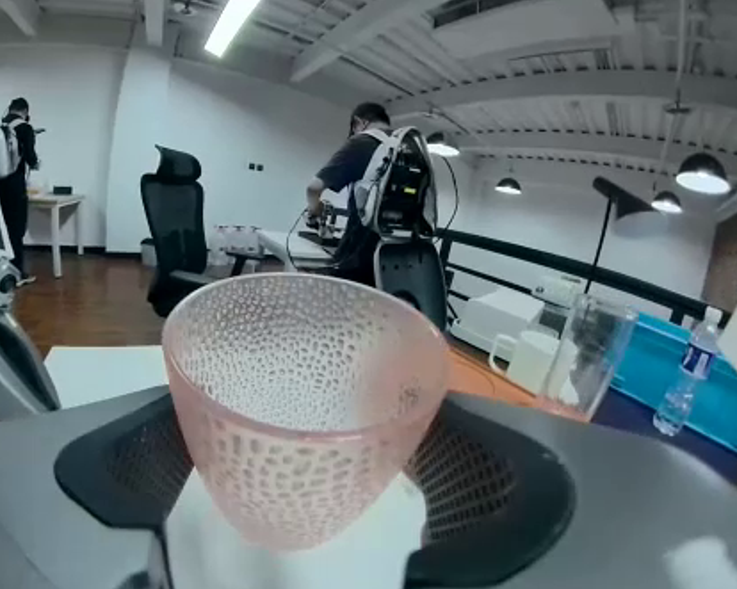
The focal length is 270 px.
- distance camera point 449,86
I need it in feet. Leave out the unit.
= 11.0
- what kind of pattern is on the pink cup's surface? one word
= dimpled
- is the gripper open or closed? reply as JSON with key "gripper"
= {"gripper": "open"}
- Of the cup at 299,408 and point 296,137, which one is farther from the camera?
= point 296,137
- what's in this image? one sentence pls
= A pink translucent cup sits between dark gripper fingers in the foreground, with a white-walled workspace behind it where two people wearing backpacks stand near tables and there's a black office chair.
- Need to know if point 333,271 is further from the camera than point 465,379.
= Yes
